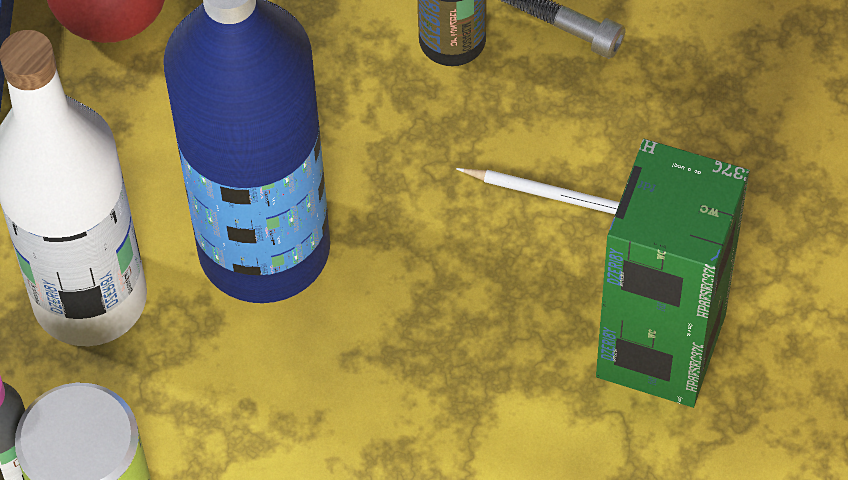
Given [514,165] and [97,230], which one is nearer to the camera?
[97,230]

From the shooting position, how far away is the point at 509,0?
2004mm

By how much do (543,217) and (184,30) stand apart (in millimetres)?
337

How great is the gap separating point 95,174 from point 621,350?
1.151 feet

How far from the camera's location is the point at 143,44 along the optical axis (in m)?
2.01

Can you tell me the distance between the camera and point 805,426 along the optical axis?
6.121 feet

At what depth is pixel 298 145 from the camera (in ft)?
5.78

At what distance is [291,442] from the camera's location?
1867 millimetres

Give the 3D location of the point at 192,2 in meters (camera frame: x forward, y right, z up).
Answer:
(2.024, -0.160, 0.164)

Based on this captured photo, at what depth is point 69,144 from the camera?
1.72 metres

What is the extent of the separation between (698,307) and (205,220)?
318 mm

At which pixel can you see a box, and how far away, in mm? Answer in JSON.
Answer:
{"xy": [669, 271], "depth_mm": 1724}

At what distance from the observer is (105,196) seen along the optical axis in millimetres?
1758

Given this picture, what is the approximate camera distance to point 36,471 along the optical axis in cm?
174.0

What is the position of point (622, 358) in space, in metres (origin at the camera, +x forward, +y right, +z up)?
(1.846, 0.125, -0.075)

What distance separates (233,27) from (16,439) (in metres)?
0.29

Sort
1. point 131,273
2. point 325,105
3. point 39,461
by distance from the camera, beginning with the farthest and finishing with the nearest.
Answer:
1. point 325,105
2. point 131,273
3. point 39,461

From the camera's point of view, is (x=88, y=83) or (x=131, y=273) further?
(x=88, y=83)
